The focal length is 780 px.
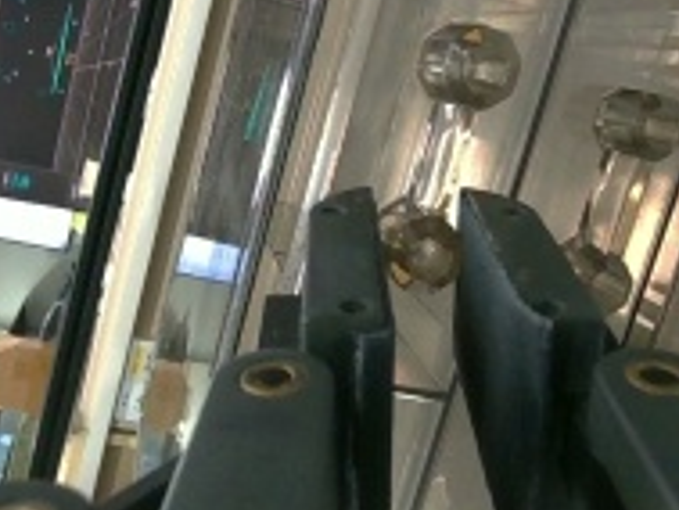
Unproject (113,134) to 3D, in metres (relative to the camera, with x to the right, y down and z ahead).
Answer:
(-0.319, -0.171, 1.098)

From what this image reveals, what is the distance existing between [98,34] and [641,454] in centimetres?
175.2

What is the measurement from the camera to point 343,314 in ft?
0.266

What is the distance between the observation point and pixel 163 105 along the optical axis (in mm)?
1269

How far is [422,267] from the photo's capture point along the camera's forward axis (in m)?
0.114

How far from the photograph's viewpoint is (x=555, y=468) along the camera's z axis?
81mm

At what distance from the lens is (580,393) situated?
0.079 meters

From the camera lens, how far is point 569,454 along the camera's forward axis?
0.264ft

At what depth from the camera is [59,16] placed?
162.5cm

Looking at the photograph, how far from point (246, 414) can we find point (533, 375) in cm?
2.9

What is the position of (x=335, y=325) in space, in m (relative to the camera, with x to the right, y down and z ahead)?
(0.000, 0.007, 0.079)

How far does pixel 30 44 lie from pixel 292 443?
1.743m

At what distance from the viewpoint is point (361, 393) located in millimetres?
78
